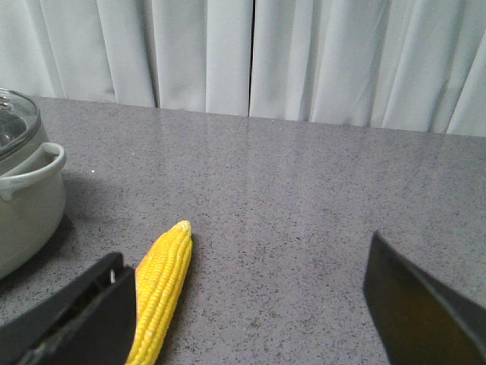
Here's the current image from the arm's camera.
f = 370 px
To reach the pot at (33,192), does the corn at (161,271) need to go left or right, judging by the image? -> left
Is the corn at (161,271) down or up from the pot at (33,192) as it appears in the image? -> down
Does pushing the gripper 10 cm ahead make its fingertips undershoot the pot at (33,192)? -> yes
